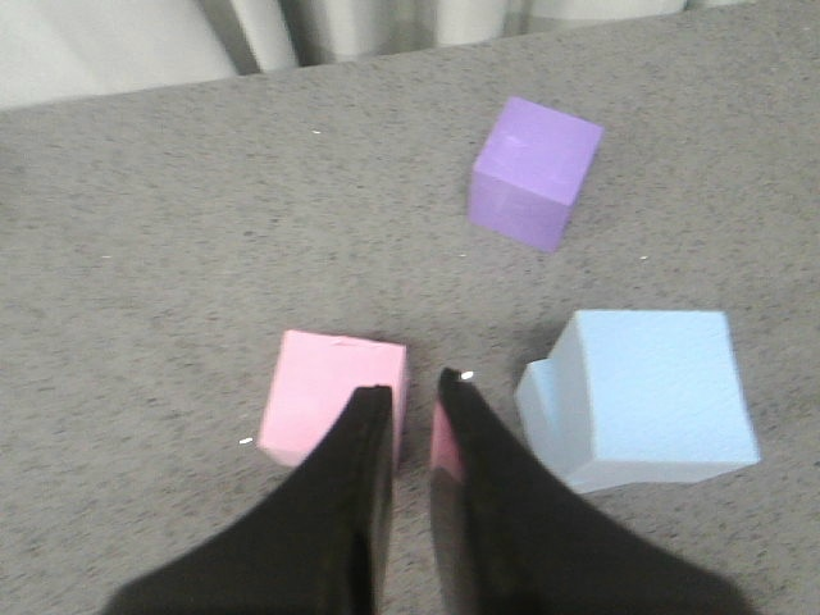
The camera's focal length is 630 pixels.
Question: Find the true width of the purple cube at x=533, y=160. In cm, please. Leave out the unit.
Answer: 5.9

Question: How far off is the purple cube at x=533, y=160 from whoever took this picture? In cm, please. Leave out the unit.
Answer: 35.9

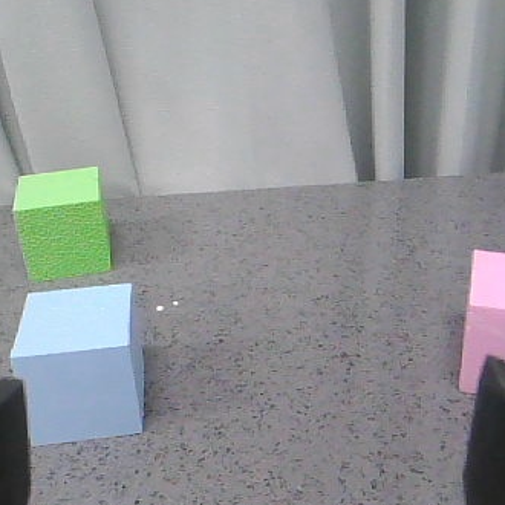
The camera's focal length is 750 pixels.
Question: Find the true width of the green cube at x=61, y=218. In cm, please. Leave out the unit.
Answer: 6.2

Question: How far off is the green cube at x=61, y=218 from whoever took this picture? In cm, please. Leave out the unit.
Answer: 53.5

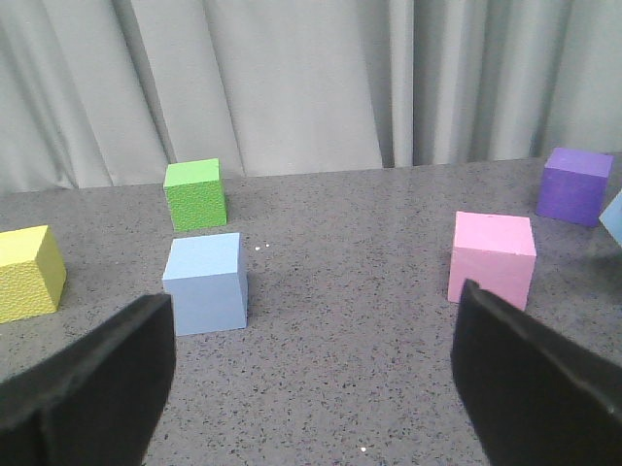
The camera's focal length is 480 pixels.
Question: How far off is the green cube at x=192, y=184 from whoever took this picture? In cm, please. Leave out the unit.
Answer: 53.0

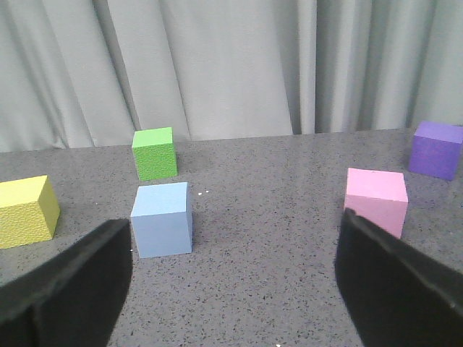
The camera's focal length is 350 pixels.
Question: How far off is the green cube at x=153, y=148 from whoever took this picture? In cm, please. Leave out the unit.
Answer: 53.9

